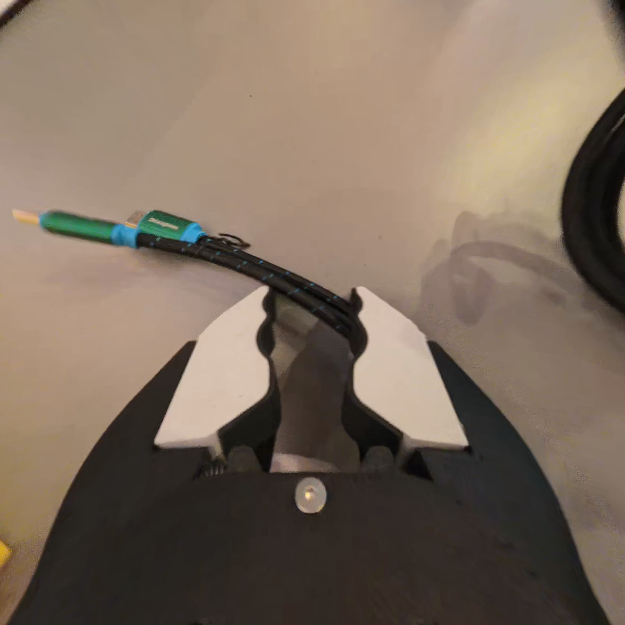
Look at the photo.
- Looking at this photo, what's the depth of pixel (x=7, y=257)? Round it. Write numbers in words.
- Fifteen centimetres.
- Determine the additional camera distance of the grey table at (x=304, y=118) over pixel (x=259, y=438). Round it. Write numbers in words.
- Eight centimetres.
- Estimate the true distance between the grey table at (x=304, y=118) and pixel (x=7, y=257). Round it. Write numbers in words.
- Eighteen centimetres.
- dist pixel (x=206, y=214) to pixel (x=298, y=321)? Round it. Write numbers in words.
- Eight centimetres.
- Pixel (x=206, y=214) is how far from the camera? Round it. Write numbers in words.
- Fifteen centimetres.
